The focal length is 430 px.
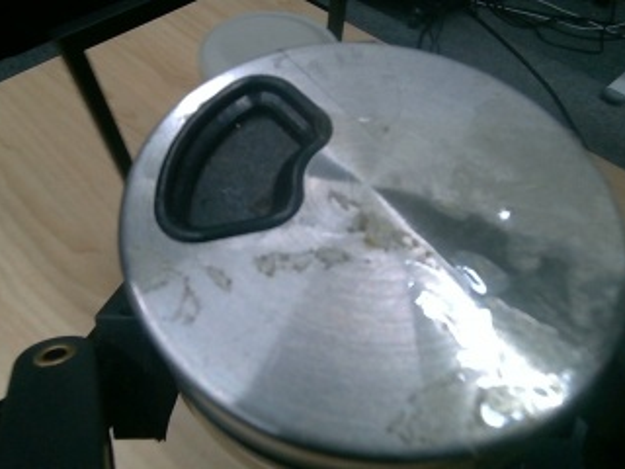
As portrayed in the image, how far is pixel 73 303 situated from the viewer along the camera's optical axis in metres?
0.270

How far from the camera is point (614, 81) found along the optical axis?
1.766 metres

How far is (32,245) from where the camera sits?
290 mm

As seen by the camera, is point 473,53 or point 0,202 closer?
point 0,202

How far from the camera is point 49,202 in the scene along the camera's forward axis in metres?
0.312

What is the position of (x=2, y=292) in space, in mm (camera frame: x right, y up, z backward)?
(-207, -39, -269)

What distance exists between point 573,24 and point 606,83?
397 millimetres

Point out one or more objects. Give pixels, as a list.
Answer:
- jar [377, 264]

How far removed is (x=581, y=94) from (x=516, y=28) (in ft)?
1.527

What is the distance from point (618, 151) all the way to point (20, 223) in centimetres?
185.6

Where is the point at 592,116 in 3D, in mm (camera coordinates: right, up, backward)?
(1063, 450, -1684)

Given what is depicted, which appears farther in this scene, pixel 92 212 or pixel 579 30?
pixel 579 30

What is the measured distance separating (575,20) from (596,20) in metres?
0.090

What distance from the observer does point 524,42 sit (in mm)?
1930

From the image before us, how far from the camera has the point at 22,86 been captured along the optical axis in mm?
378

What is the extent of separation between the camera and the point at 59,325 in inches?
10.29

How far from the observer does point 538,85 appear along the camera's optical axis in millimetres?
1772
